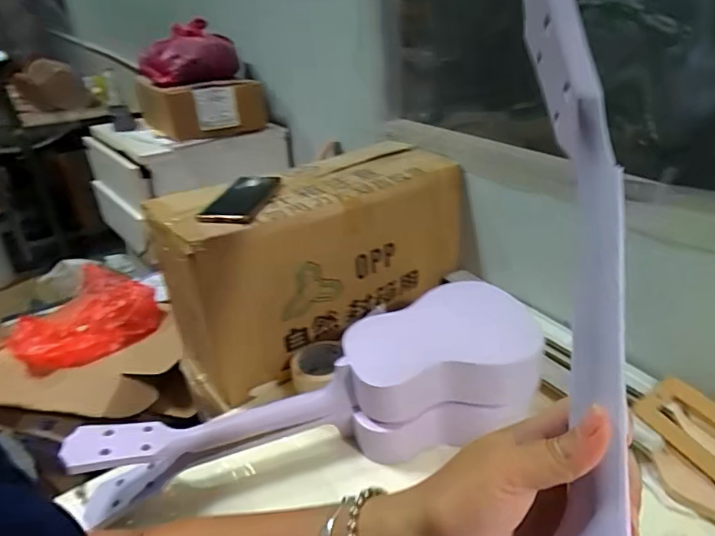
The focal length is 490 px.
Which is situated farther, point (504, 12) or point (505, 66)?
point (505, 66)

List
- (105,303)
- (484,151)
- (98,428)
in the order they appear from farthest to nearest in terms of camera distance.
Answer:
(105,303) → (484,151) → (98,428)

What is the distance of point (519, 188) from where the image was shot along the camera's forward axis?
89.9 cm

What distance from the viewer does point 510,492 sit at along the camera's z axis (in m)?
0.207

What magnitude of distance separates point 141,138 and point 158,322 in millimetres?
579

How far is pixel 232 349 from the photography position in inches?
29.79

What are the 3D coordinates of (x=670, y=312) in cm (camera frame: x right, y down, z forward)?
(44.5, 6.3, 64.4)

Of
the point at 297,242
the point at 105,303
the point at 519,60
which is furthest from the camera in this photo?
the point at 519,60

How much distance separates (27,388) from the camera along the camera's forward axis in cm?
99.7

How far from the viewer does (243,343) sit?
2.483ft

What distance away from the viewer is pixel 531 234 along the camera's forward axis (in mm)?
962

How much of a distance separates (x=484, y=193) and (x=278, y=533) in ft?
2.537

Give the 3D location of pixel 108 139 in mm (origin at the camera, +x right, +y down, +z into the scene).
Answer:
(-668, -355, 1438)

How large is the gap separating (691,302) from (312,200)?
1.895ft

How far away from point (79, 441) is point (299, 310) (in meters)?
0.318

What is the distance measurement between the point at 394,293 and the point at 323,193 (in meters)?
0.241

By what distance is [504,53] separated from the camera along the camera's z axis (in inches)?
52.53

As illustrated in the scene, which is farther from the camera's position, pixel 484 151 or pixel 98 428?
pixel 484 151

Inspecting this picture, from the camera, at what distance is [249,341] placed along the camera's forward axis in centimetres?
76.0

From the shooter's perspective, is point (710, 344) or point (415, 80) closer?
point (710, 344)

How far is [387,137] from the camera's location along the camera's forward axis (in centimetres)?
106.9

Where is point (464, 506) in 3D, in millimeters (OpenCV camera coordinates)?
(47, 103, 211)

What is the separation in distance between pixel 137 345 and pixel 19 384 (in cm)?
19.8
